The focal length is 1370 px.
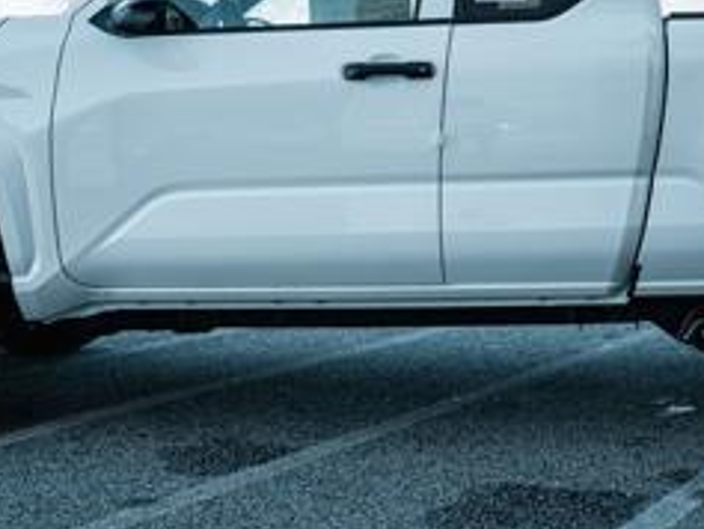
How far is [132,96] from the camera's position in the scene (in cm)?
492

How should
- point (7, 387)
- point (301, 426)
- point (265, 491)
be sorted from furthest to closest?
point (7, 387) → point (301, 426) → point (265, 491)

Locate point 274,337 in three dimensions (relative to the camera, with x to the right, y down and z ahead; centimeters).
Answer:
(-42, 39, 759)

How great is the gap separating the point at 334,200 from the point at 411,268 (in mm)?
365

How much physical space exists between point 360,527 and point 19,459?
5.00ft

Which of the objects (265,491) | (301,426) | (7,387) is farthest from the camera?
(7,387)

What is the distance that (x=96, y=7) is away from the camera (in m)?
5.04

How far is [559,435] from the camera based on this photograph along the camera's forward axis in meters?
5.26

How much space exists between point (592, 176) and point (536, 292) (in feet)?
1.53

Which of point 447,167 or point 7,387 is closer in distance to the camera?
point 447,167

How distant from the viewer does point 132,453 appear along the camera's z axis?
5159 millimetres

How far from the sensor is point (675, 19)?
4778mm

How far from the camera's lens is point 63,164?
4.97m

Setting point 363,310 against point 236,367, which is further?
point 236,367

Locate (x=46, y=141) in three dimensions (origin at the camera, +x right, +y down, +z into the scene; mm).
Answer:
(-1091, -446, 4973)

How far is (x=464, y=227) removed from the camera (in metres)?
4.80

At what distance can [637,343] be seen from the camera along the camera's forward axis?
720cm

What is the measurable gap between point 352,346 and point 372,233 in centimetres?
248

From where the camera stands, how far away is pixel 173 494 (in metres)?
4.60

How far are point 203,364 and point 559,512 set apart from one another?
9.66ft

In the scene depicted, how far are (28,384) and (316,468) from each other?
2170 mm

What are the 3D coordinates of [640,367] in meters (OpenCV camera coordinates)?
(1.39, 0.49, 6.58)
